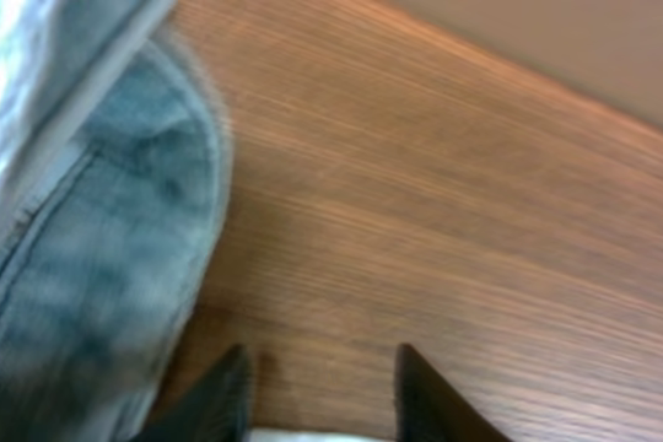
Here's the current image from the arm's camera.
Work out where to send the fingers, relative to themselves, to reach the grey-blue garment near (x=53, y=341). (Unit: millimetres)
Answer: 61 millimeters left; 8 millimeters up; 2 millimeters back
